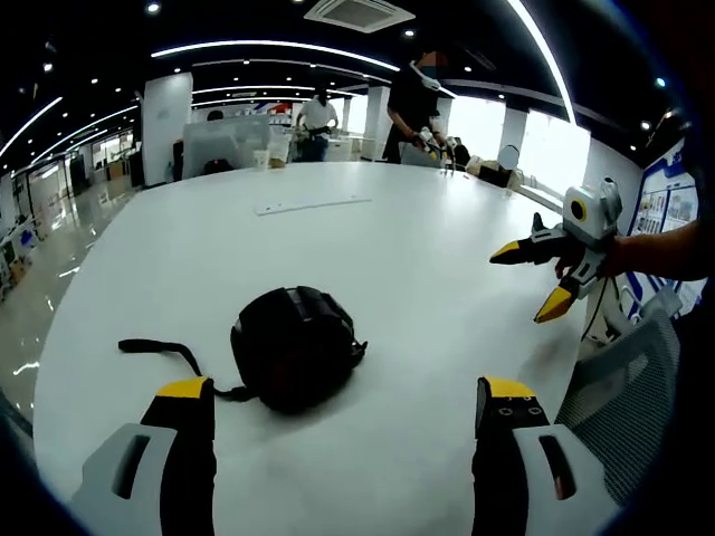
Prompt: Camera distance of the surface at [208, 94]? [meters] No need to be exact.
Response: 3.88 m.

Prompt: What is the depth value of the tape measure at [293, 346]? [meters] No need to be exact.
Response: 0.13 m from the camera.

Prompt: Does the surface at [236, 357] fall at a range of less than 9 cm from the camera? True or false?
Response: False

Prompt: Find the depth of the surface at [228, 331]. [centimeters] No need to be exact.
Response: 22 cm, roughly.

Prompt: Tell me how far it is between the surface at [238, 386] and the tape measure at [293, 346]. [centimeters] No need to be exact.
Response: Looks like 9 cm.

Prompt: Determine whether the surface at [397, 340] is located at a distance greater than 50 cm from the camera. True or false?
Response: False

